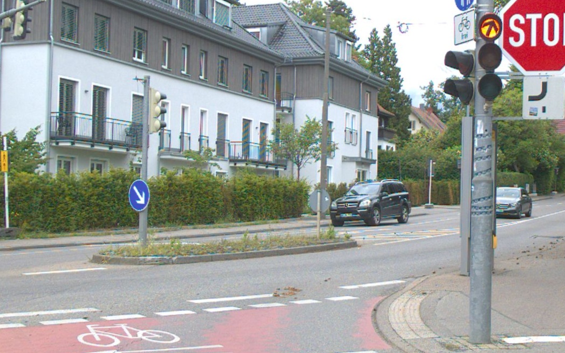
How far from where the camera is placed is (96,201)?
30.1m

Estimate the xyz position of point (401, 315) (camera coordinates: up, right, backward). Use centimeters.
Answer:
(-165, 149, -1076)

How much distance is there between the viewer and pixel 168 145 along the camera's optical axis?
1720 inches

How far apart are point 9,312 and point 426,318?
16.2 feet

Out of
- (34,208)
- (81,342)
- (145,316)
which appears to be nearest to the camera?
(81,342)

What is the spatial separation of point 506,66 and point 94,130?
1233 inches

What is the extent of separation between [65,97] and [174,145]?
810 centimetres

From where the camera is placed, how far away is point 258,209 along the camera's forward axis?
122ft

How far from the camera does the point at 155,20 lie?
140ft

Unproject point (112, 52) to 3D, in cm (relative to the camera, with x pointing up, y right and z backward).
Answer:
(529, -758, -3956)

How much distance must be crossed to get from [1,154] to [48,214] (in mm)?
5531

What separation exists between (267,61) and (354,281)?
131 feet

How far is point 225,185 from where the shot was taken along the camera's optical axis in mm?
40656

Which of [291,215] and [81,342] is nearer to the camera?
[81,342]

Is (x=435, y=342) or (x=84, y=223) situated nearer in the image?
(x=435, y=342)

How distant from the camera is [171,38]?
43.9m

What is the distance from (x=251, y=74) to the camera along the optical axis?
51765mm

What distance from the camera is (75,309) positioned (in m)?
10.8

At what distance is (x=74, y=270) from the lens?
51.4ft

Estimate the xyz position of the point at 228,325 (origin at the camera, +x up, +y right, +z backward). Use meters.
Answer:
(-1.59, -0.60, -9.74)

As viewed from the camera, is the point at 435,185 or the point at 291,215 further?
the point at 435,185

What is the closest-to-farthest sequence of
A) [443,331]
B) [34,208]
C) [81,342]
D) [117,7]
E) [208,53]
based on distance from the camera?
1. [81,342]
2. [443,331]
3. [34,208]
4. [117,7]
5. [208,53]

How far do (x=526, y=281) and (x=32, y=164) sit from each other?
23.2 m
